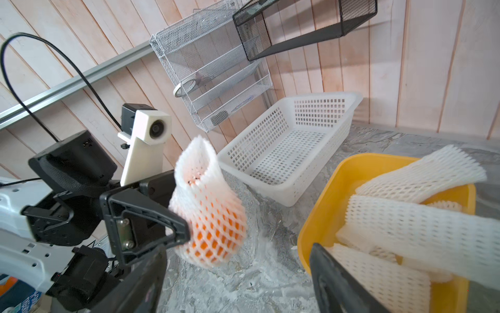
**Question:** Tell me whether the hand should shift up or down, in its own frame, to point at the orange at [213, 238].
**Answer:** down

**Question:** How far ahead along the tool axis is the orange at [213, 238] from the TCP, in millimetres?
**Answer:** 39

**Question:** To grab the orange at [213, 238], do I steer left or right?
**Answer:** left

